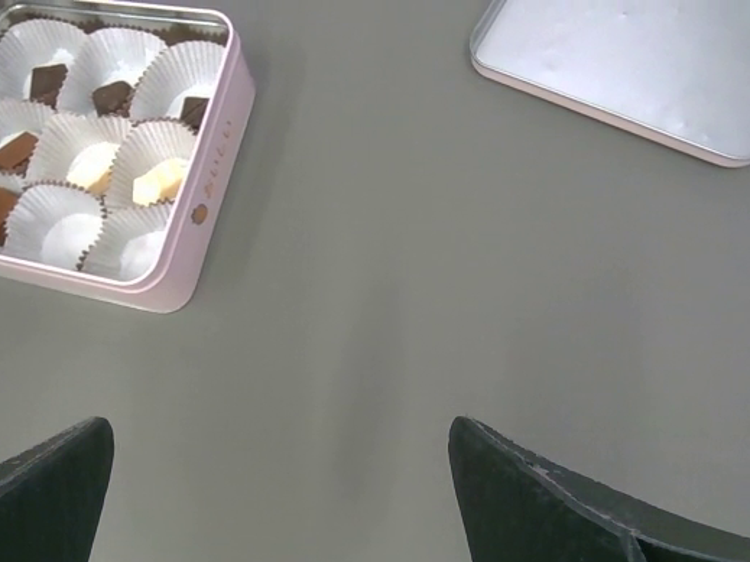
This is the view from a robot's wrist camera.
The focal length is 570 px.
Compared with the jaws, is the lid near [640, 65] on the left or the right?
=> right
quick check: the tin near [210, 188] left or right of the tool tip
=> left
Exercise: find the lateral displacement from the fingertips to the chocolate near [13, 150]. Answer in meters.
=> 0.185 to the left
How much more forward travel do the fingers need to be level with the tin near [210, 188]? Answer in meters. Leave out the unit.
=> 0.223
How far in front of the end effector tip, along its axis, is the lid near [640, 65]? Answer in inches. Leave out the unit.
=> 10.6
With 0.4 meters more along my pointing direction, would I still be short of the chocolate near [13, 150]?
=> nope
